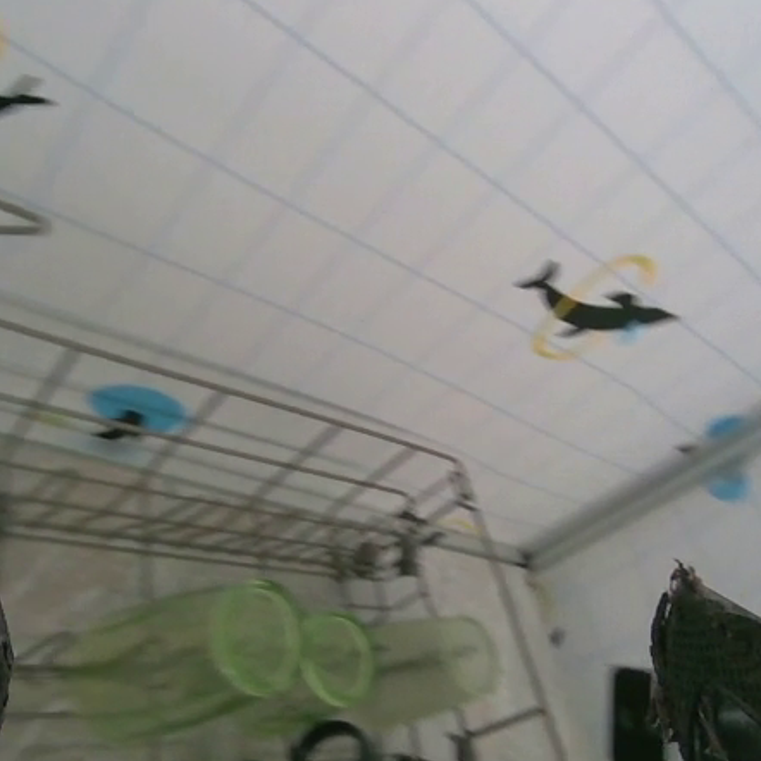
width (the green tumbler at x=179, y=662):
6.8 cm
